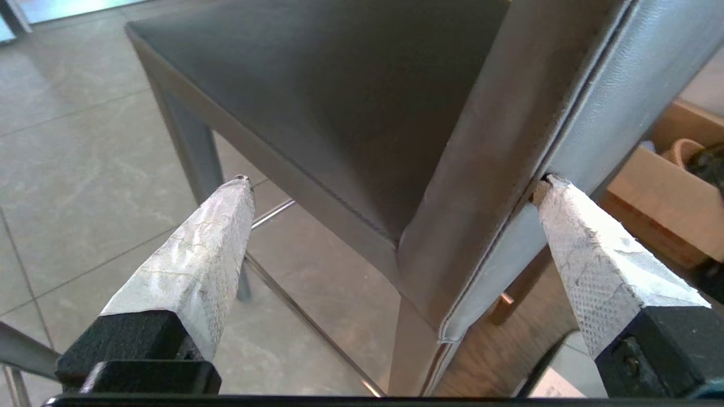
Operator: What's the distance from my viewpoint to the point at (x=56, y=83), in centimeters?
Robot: 118.1 cm or so.
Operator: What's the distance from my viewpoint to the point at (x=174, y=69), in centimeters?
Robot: 31.2 cm or so.
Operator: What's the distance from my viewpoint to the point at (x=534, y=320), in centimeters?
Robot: 80.4 cm or so.
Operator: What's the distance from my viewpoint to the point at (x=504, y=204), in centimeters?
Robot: 15.9 cm or so.
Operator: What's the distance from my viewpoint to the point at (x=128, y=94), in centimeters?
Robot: 119.0 cm or so.
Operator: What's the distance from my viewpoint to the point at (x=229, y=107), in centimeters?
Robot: 28.5 cm or so.
